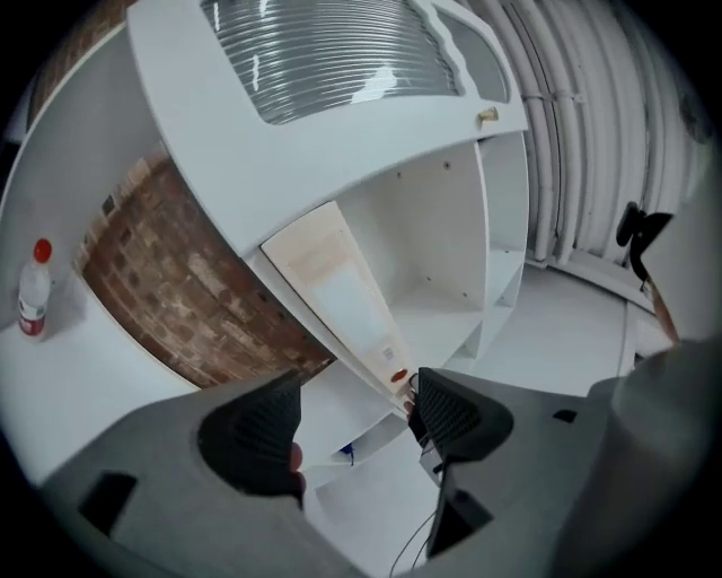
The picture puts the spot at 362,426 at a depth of 13 in.
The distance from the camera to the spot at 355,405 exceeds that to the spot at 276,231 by 11 in.
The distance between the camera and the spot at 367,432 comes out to 20 in.
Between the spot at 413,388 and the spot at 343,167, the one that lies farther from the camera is the spot at 413,388.
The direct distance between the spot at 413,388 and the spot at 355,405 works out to 7 in.
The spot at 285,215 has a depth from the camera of 4 in.
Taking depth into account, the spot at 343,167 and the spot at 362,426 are 18 in apart.
